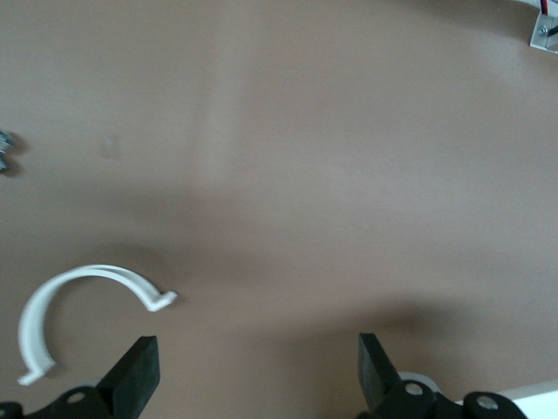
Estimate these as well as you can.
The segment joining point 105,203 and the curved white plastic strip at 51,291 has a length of twelve centimetres.
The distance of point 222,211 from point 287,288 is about thirteen centimetres.
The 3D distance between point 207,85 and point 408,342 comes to forty-two centimetres.
